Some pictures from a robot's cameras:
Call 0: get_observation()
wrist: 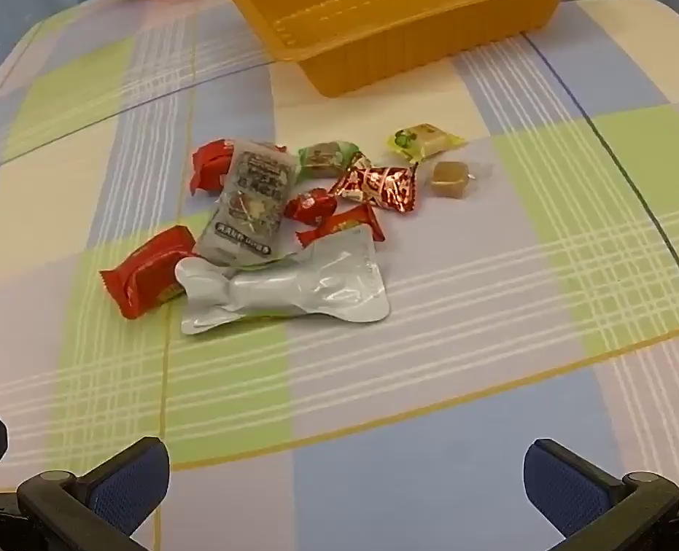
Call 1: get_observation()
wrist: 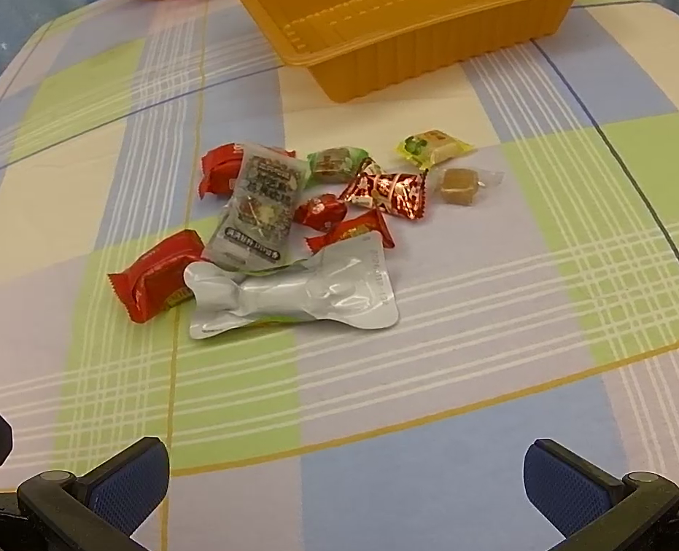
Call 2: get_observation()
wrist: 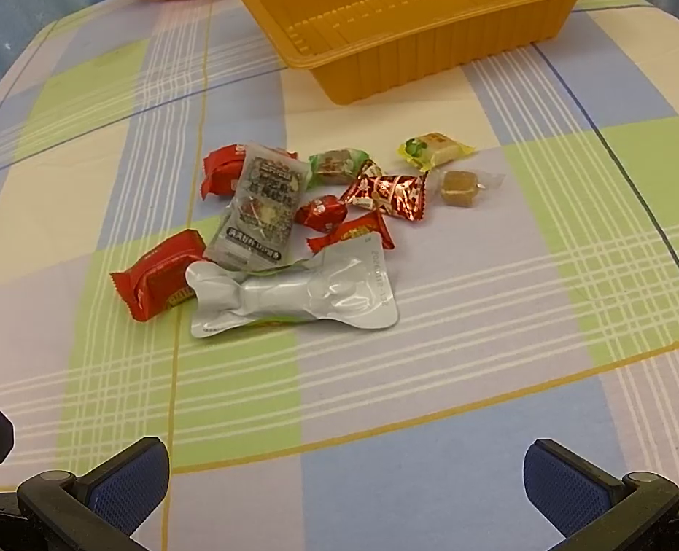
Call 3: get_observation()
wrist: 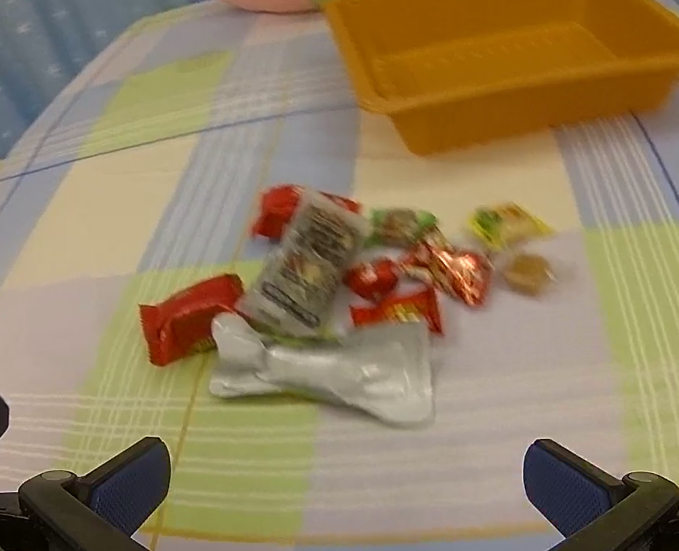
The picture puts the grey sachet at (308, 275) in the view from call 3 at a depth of twenty-nine centimetres.
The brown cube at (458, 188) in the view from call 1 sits thirty-two centimetres from the camera.
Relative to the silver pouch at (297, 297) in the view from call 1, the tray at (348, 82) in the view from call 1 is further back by eleven centimetres.
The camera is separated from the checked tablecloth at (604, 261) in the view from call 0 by twenty-seven centimetres.
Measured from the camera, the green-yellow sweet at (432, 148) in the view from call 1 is thirty-four centimetres away.
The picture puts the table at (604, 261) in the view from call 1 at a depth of twenty-eight centimetres.
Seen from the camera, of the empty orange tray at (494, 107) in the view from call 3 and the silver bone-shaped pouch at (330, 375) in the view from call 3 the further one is the empty orange tray.
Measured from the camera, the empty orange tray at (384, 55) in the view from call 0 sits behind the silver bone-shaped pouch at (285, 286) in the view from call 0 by ten centimetres.
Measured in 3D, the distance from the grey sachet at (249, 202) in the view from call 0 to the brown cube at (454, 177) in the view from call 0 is twelve centimetres.
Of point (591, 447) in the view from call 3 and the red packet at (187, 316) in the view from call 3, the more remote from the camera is the red packet at (187, 316) in the view from call 3.
